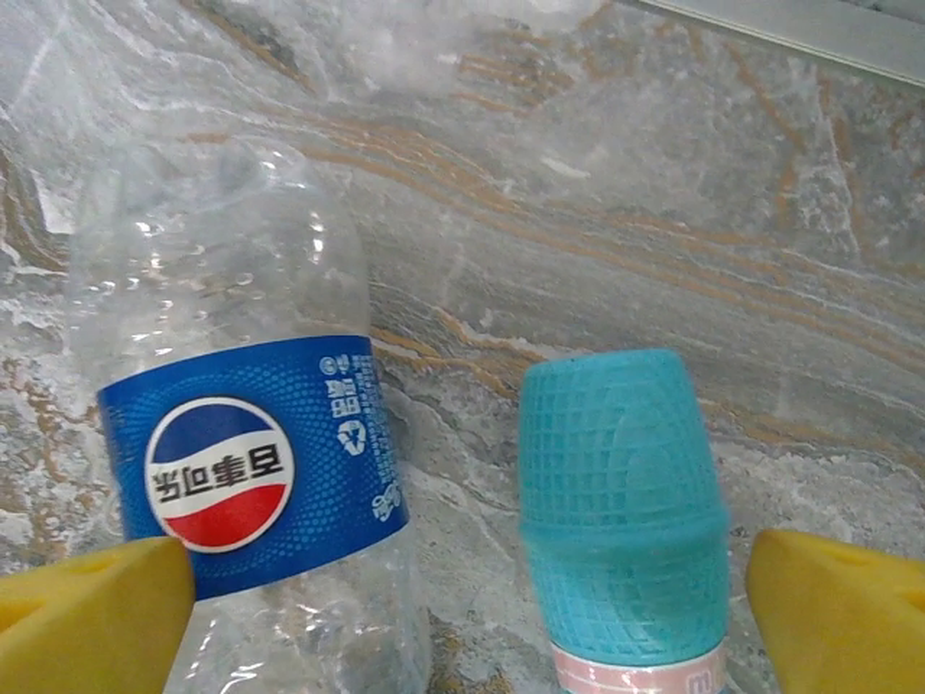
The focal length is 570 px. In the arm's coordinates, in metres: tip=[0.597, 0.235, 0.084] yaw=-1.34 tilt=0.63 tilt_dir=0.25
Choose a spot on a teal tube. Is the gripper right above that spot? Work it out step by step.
Teal tube: pixel (620, 506)
Spot straight below the gripper: (473, 521)
Gap right in the image ≈ 0.029 m
Gap up in the image ≈ 0.006 m
Image right, in the arm's axes = (cos(yaw), sin(yaw)) = (cos(-1.34), sin(-1.34)) = (0.229, -0.973)
Image up, in the arm's axes = (-sin(yaw), cos(yaw)) = (0.973, 0.229)
Move = gap right * image right + gap up * image up = 0.029 * (0.229, -0.973) + 0.006 * (0.973, 0.229) = (0.012, -0.027) m
Target = tip + move = (0.597, 0.235) + (0.012, -0.027) = (0.609, 0.208) m
Length of the move = sqrt(0.012^2 + (-0.027)^2) = 0.030 m
Lined up (within 0.02 m)? 0.030 >= 0.02, so no
